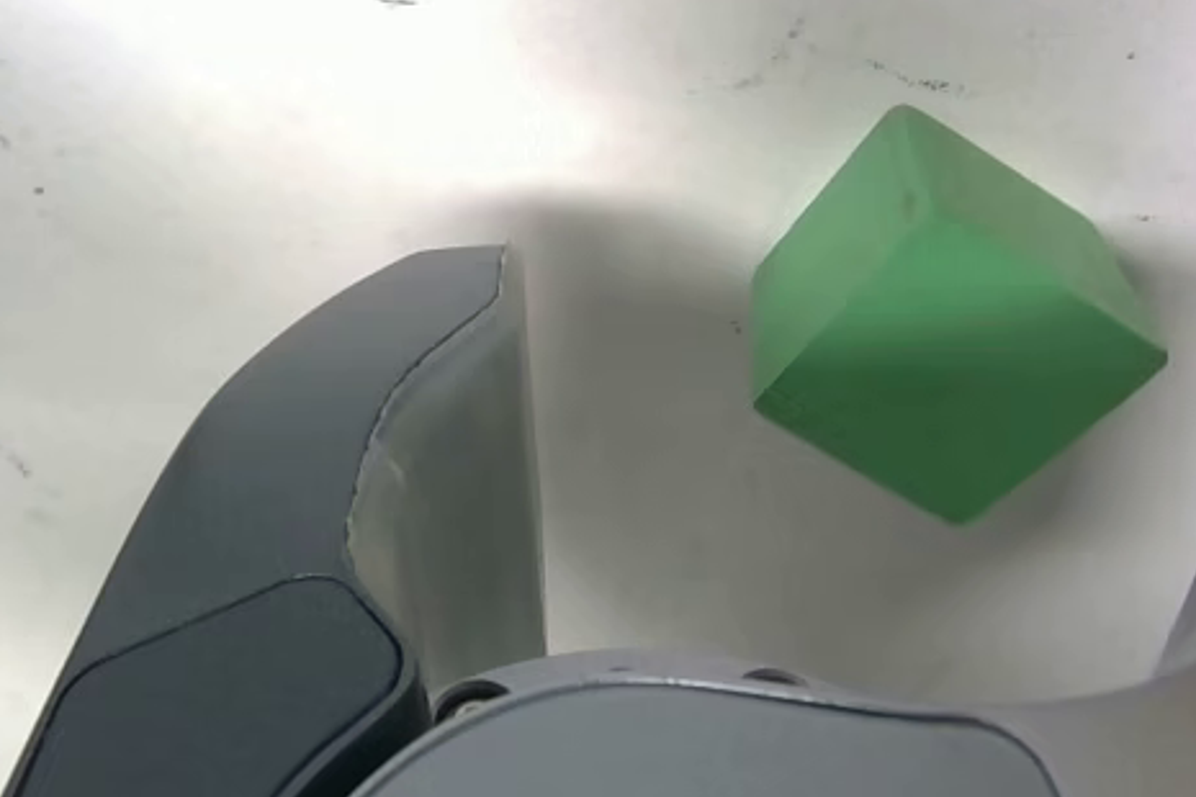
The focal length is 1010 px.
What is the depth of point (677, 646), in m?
0.238
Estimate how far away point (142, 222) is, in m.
0.199
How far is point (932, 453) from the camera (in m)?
0.145
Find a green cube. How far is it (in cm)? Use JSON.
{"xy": [947, 322], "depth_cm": 13.3}
